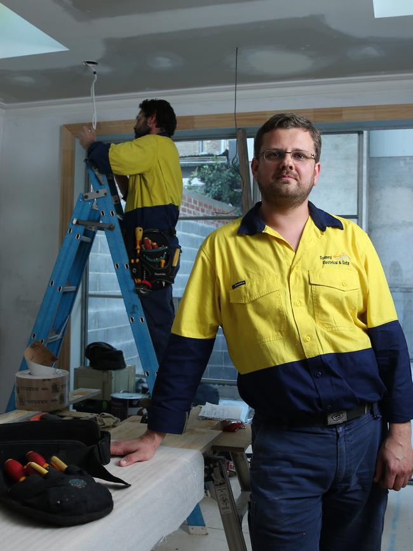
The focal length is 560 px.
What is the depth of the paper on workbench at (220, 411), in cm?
218.0
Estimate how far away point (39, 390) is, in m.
2.338
